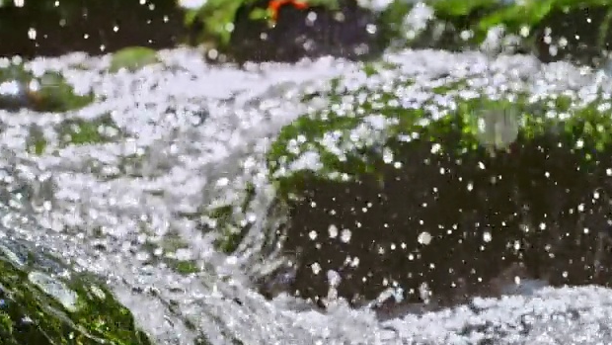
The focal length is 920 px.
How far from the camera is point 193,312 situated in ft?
9.32

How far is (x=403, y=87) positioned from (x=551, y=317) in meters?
1.53

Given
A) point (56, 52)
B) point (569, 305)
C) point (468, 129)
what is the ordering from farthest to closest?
point (56, 52) > point (468, 129) > point (569, 305)

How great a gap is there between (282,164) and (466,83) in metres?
1.00

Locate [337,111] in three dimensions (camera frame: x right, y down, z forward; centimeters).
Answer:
(15, -28, 429)

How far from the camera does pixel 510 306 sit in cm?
347

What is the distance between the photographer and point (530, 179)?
12.7ft

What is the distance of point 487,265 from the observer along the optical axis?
3752mm

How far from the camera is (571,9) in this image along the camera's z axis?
6103mm

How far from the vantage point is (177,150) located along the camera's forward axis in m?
4.74

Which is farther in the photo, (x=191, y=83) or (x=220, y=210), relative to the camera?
(x=191, y=83)

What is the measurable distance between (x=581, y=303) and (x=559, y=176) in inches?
26.0

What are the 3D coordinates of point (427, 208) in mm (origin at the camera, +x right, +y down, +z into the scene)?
(514, 150, 3858)

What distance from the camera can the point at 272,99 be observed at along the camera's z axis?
504 cm

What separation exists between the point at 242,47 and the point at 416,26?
1.30 meters

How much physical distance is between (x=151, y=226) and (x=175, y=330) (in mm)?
1491

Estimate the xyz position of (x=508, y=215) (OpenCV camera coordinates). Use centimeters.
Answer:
(85, 18, 384)

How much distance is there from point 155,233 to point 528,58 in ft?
9.50

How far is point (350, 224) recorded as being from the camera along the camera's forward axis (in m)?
3.83

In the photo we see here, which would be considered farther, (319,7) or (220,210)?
(319,7)

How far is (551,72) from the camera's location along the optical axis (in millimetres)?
4632

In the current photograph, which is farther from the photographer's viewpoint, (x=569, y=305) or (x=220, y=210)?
(x=220, y=210)

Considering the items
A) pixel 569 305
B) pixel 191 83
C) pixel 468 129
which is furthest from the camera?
pixel 191 83
